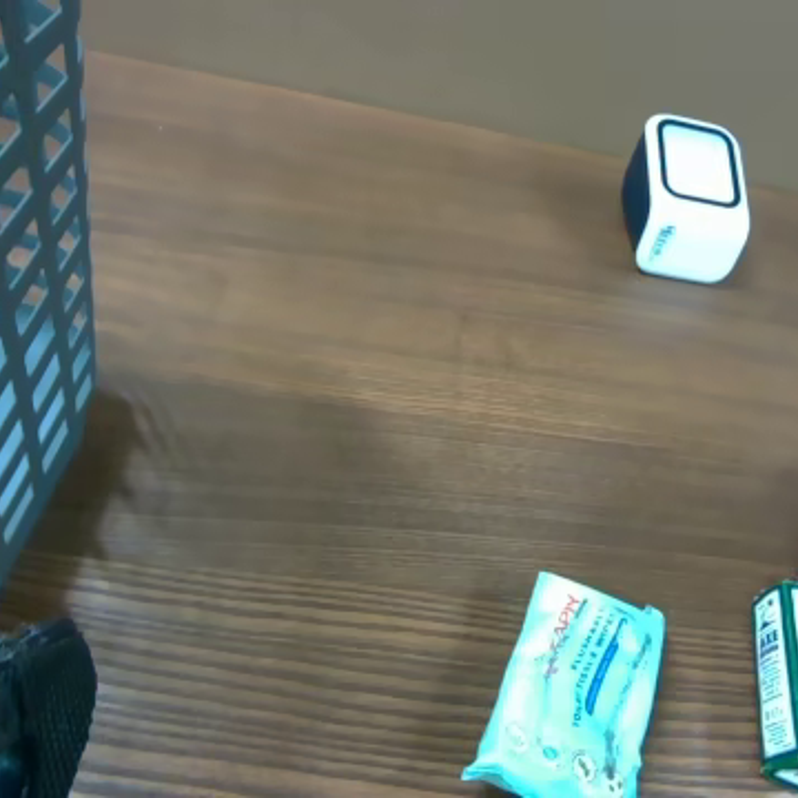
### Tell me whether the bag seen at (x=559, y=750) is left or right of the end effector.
Right

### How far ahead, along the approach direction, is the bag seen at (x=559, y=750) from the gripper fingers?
Around 13.9cm

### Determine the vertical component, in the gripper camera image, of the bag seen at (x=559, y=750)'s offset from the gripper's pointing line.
19.8cm down

